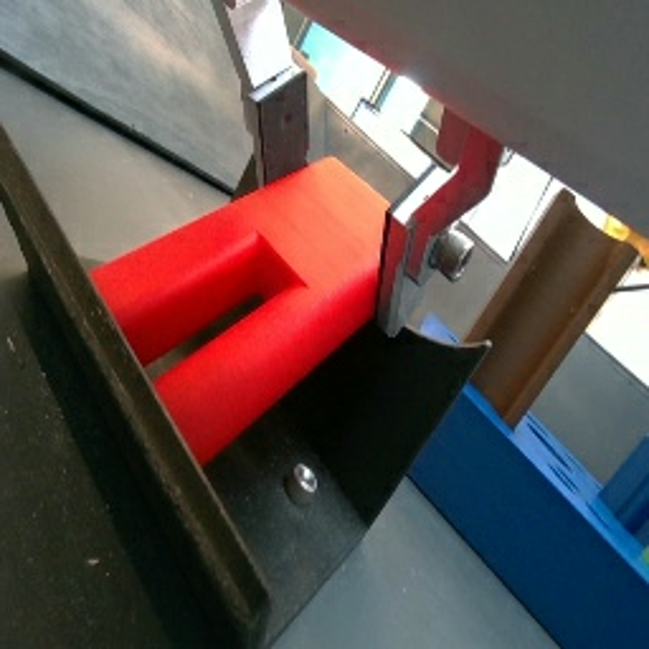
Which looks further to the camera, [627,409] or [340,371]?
[627,409]

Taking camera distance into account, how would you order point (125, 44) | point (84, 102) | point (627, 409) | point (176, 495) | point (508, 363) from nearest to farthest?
point (176, 495) → point (508, 363) → point (84, 102) → point (125, 44) → point (627, 409)

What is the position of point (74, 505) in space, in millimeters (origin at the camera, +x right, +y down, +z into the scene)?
(-54, 31, 88)

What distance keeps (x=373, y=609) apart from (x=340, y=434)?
0.05 m

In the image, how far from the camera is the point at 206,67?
0.40 meters

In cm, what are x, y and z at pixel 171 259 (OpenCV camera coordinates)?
(-4.1, -1.4, 11.2)

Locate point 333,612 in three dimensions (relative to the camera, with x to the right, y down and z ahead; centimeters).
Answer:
(0.5, 6.7, 12.1)

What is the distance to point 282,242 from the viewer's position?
0.12 m

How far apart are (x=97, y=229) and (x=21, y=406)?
10.5cm

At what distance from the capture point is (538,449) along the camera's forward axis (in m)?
0.26

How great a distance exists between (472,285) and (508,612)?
0.41 metres

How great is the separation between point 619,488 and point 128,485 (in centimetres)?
34.3

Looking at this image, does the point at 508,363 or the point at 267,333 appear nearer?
the point at 267,333

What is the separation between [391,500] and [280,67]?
0.15m

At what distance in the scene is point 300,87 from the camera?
0.13 metres

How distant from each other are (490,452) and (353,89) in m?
4.86

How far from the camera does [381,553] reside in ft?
0.52

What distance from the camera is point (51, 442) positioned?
95 millimetres

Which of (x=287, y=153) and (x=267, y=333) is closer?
(x=267, y=333)

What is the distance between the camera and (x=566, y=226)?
0.23 meters

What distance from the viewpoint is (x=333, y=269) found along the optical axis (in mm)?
122

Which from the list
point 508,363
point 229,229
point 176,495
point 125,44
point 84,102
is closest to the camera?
point 176,495

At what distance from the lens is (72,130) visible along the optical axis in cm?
24.7
